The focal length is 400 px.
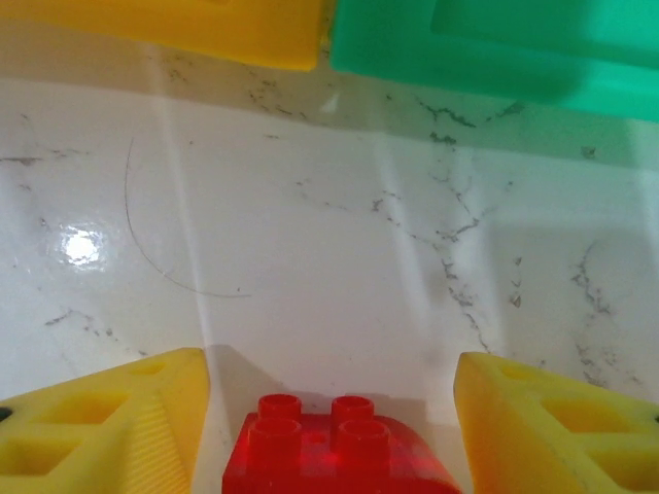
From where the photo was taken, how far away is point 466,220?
0.335 feet

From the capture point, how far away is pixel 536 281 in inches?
4.01

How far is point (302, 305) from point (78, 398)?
0.048m

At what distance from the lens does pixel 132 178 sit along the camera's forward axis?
0.319 ft

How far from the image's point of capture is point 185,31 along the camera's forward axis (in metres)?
0.068

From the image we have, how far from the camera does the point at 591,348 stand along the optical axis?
101mm

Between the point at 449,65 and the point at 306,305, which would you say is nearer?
the point at 449,65

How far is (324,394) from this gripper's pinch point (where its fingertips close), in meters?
0.006

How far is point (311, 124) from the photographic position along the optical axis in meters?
0.101

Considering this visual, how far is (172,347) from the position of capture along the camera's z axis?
0.095 meters

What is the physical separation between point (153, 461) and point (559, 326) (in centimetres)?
9.6

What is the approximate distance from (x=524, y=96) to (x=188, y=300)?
0.272 feet

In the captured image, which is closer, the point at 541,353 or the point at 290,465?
the point at 290,465

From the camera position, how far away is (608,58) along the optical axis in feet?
0.232

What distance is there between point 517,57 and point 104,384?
9.5 centimetres

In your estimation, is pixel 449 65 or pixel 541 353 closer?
pixel 449 65

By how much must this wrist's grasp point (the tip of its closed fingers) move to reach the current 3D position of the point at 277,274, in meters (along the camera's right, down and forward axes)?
(-0.013, -0.023, 0.003)

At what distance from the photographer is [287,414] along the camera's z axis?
0.082m

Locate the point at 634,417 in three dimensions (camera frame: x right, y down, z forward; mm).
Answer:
(49, 27, 63)

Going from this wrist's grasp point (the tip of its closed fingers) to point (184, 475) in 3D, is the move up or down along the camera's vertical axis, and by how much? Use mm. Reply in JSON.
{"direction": "down", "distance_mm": 18}

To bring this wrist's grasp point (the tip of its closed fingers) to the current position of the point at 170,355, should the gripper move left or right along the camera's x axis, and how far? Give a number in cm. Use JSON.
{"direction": "left", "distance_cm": 3.5}

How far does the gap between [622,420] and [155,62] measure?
0.121 metres

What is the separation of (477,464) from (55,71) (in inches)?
5.22

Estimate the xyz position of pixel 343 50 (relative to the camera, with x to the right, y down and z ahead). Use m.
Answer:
(0.003, -0.033, 0.069)

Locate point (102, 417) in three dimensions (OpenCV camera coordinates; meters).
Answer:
(-0.041, 0.031, 0.073)
